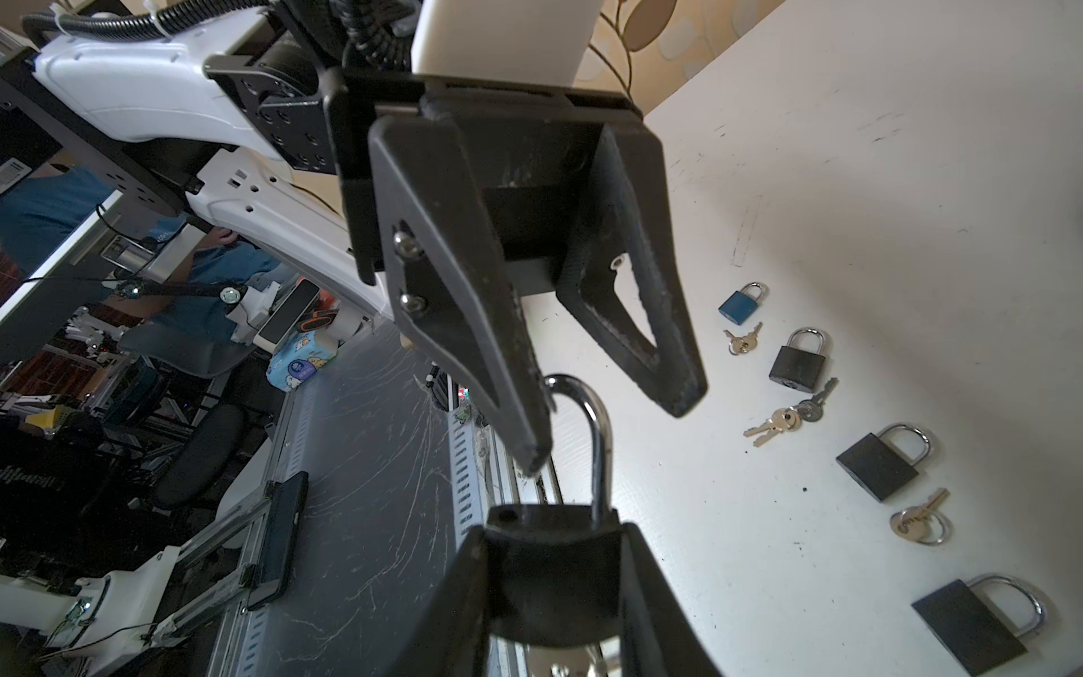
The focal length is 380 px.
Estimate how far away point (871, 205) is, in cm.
34.4
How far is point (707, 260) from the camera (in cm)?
41.2
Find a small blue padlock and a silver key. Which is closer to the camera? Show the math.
Small blue padlock: at (742, 304), depth ~ 35.9 cm
Silver key: at (784, 419), depth ~ 29.5 cm
Compare the depths: 29.5 < 35.9
Closer to the camera: silver key
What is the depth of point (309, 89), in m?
0.179
